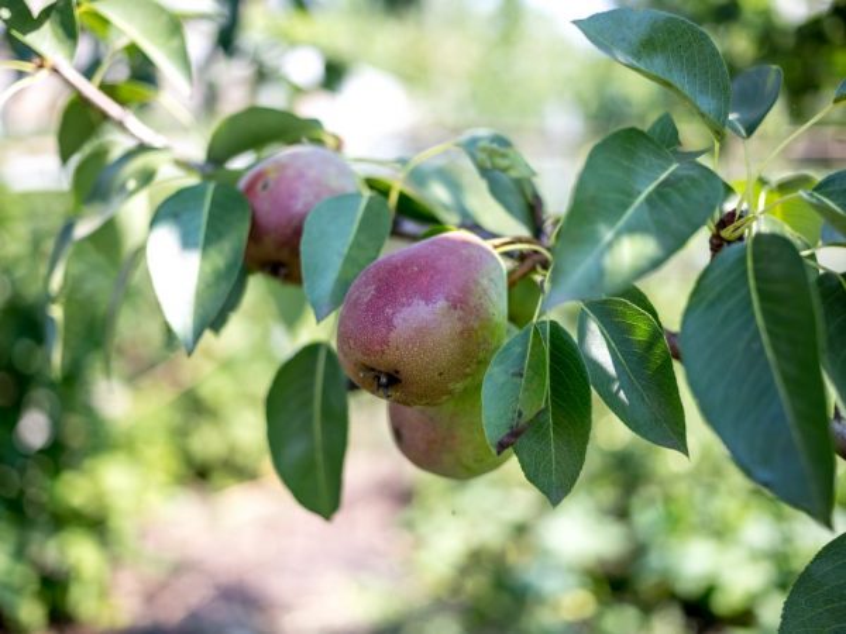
I need to know which is nearer the camera, the green leaf at x=763, y=369 or the red blushed pear at x=425, y=320.
the green leaf

Compute the depth of the spot at x=482, y=326 in camera coordinates.
about 550 mm

What's the distance to the spot at x=295, y=395 from the camera position?
about 662 mm

From this vantage point, how far off is the spot at x=769, y=388?
about 426 mm

